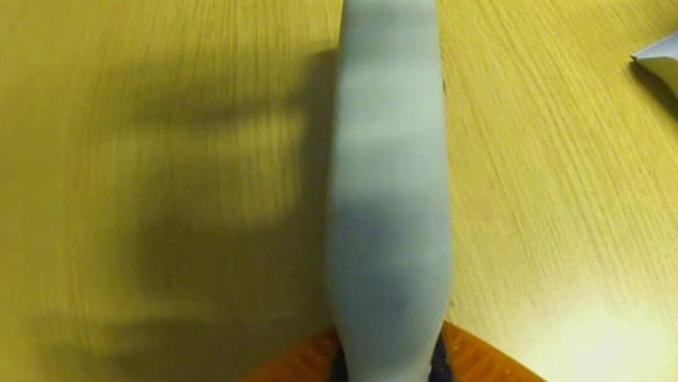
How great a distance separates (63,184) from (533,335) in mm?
223

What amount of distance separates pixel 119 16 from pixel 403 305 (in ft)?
0.814

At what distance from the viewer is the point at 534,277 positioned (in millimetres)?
138

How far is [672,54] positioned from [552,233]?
0.135 meters

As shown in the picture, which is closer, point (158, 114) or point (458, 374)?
point (458, 374)

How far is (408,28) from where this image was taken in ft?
0.410

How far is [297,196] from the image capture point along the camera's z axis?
0.162 metres

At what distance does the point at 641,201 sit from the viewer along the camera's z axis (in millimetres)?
138

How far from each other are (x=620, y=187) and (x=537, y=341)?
0.078 metres

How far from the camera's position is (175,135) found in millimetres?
181

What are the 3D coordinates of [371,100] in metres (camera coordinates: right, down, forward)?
(0.009, -0.030, 0.119)

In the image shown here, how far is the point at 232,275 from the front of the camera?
15.6 centimetres

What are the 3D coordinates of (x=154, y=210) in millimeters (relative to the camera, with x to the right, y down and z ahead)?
(-80, 11, 170)

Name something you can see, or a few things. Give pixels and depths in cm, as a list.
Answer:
- small white plastic broom [387,166]: 11.3 cm
- counter [176,125]: 18.3 cm

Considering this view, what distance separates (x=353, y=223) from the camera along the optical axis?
111 mm

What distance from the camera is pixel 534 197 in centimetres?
14.7

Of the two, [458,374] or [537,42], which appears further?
[537,42]

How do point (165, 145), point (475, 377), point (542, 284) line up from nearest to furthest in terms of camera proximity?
1. point (475, 377)
2. point (542, 284)
3. point (165, 145)
